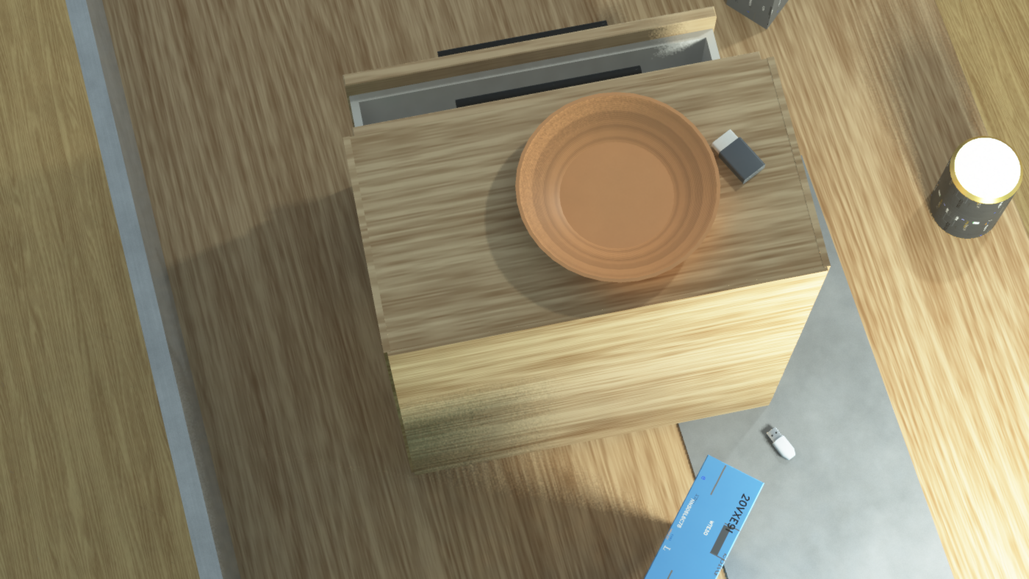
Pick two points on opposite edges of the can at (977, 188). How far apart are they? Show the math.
Real span ≈ 7.3 cm
Opposite edges: (945, 168), (1006, 207)
Span in the image = √((1006 − 945)² + (207 − 168)²) = 72 px
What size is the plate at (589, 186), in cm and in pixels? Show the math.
Real span ≈ 16.9 cm
Opposite edges: (515, 186), (719, 186)
Span in the image = 719 − 515 = 204 px
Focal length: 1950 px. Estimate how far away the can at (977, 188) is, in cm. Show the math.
Depth = focal length × real span ÷ span in the image = 1950 × 7.3 ÷ 72 = 197.7 cm
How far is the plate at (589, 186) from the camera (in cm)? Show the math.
Depth = focal length × real span ÷ span in the image = 1950 × 16.9 ÷ 204 = 161.5 cm
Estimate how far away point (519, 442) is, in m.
1.94
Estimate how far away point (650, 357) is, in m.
1.74
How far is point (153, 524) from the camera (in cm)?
269.1
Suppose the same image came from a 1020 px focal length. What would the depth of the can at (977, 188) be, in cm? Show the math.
Depth = focal length × real span ÷ span in the image = 1020 × 7.3 ÷ 72 = 103.4 cm
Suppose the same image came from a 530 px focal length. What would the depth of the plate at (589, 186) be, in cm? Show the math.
Depth = focal length × real span ÷ span in the image = 530 × 16.9 ÷ 204 = 43.9 cm
